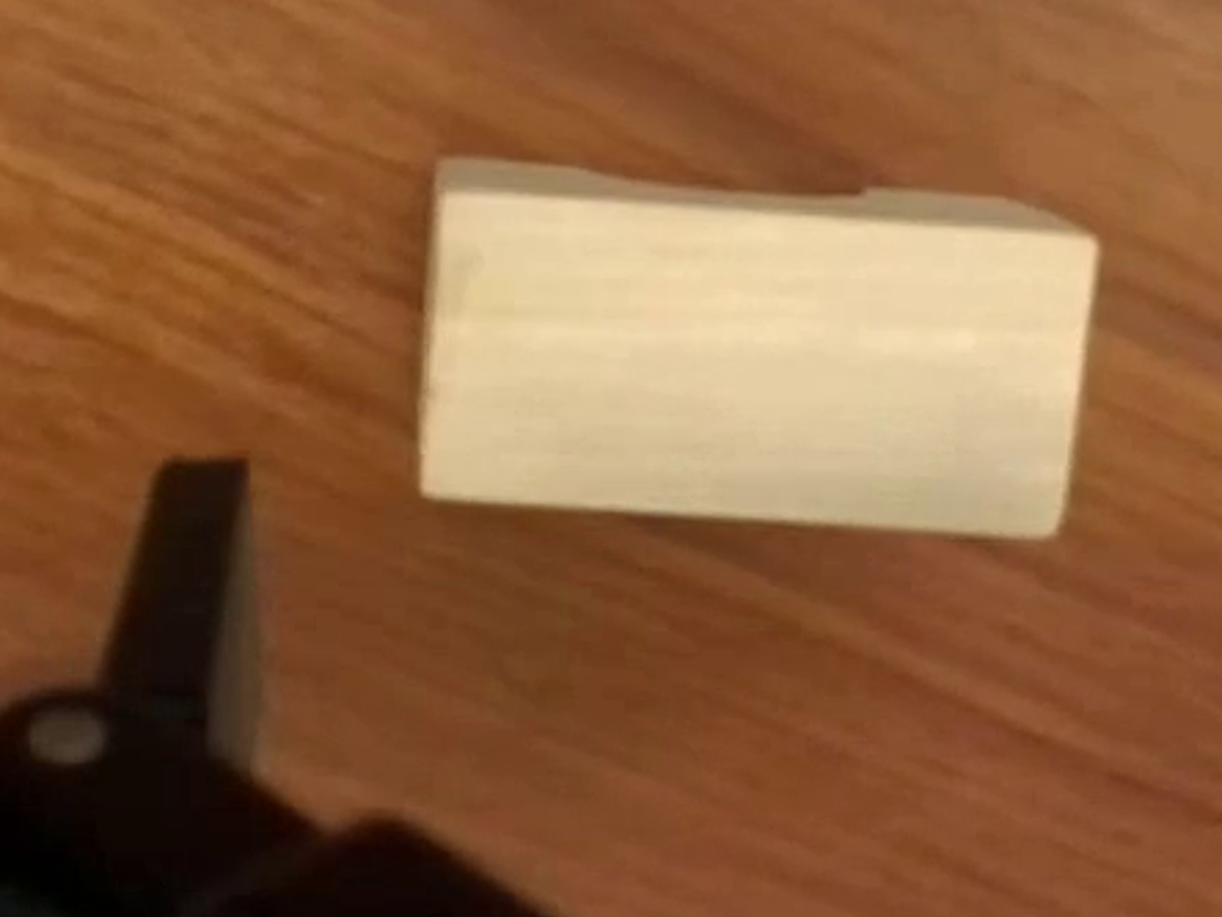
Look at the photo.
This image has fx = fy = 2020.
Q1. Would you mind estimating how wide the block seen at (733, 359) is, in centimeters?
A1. Approx. 2.9 cm

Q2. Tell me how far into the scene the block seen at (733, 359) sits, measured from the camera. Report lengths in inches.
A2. Approx. 7.2 in

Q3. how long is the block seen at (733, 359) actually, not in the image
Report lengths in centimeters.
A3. Approx. 5.9 cm

